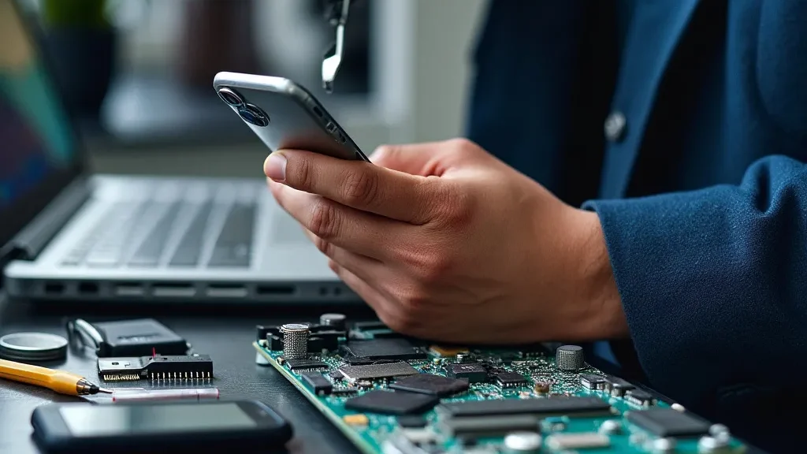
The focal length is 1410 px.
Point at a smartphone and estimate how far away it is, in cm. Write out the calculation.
Location: (159, 427)
Edges: (35, 427), (290, 427)
Span in the image = 290 - 35 = 255 px
Real span: about 12.1 cm
Distance from the camera = focal length * real span / span in the image = 1410 * 12.1 / 255 = 66.9 cm
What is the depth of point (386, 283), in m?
0.86
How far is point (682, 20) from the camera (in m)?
1.05
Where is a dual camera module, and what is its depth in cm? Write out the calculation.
Location: (243, 107)
Edges: (219, 89), (267, 124)
Span in the image = sqrt((267 - 219)^2 + (124 - 89)^2) = 59 px
Real span: about 3.3 cm
Distance from the camera = focal length * real span / span in the image = 1410 * 3.3 / 59 = 78.9 cm
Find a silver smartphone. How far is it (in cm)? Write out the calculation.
Location: (284, 115)
Edges: (216, 77), (368, 160)
Span in the image = sqrt((368 - 216)^2 + (160 - 77)^2) = 173 px
Real span: about 9.2 cm
Distance from the camera = focal length * real span / span in the image = 1410 * 9.2 / 173 = 75.0 cm
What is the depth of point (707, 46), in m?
1.08
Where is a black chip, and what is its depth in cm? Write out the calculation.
Location: (529, 407)
Edges: (438, 409), (609, 406)
Span in the image = sqrt((609 - 438)^2 + (409 - 406)^2) = 171 px
Real span: about 8.4 cm
Distance from the camera = focal length * real span / span in the image = 1410 * 8.4 / 171 = 69.3 cm
